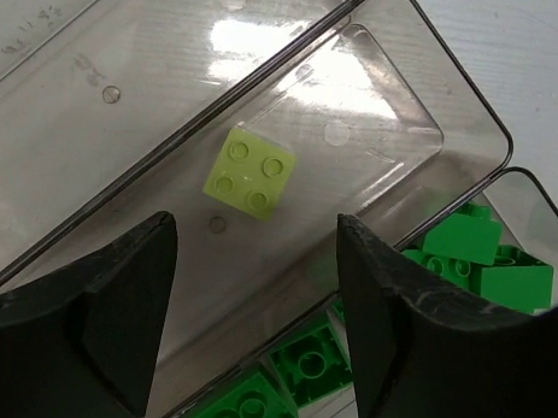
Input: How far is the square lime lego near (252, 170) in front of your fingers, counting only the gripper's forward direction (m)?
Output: It's 0.05 meters.
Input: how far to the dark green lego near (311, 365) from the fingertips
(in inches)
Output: About 4 inches from the dark green lego near (311, 365).
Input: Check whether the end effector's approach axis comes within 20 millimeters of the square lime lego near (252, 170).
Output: No.
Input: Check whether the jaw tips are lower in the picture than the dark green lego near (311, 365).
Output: No.
